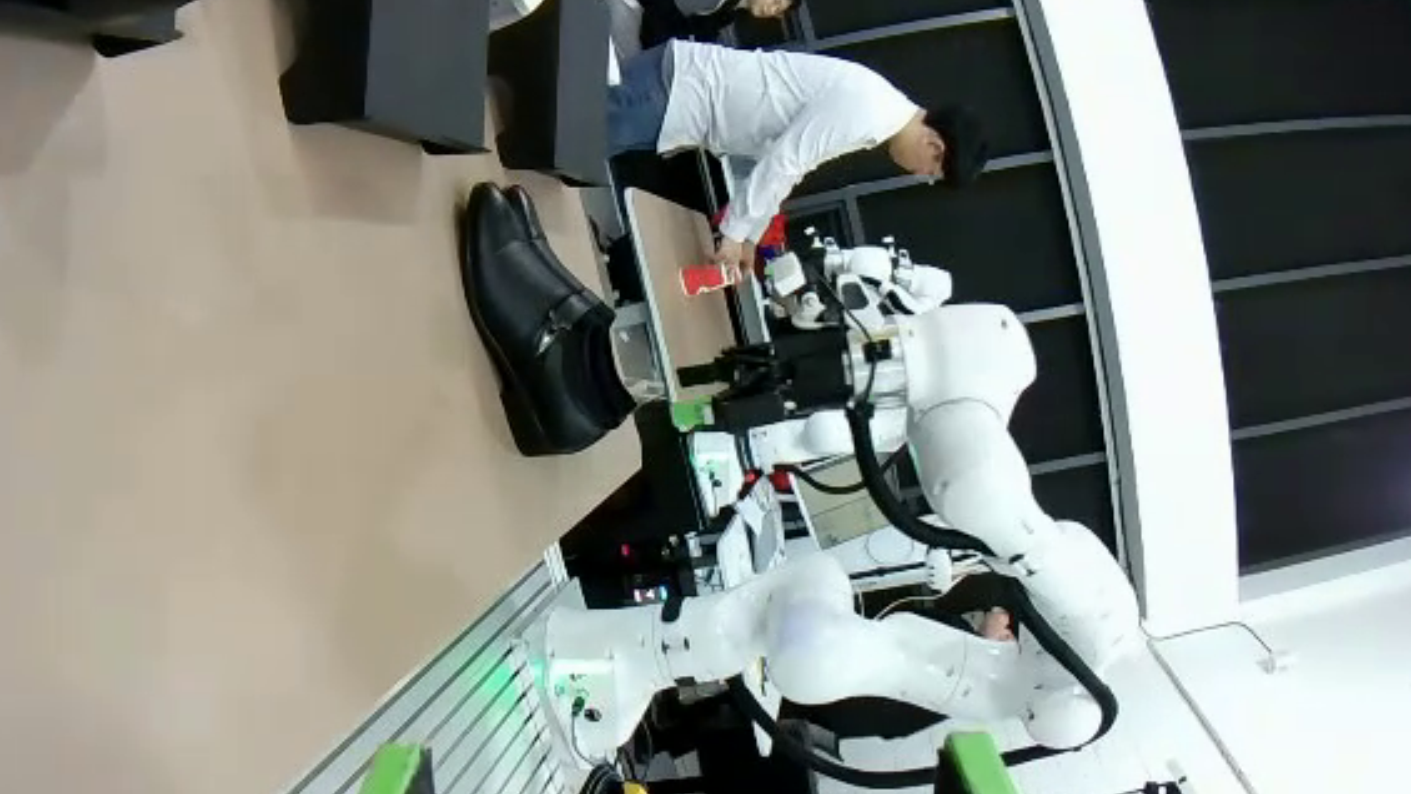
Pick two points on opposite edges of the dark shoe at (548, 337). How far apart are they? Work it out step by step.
Real size ≈ 26.2 cm
Edges: (498, 189), (586, 447)
Apparent size = √((586 - 498)² + (447 - 189)²) = 273 px
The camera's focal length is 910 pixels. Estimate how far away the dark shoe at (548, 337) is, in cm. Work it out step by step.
Distance = focal length × real size / apparent size = 910 × 26.2 / 273 = 87.3 cm
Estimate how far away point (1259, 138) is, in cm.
344.2
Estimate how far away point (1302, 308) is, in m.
3.62
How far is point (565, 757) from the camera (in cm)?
112.1
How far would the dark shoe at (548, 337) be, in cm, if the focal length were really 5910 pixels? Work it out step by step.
Distance = focal length × real size / apparent size = 5910 × 26.2 / 273 = 567.2 cm
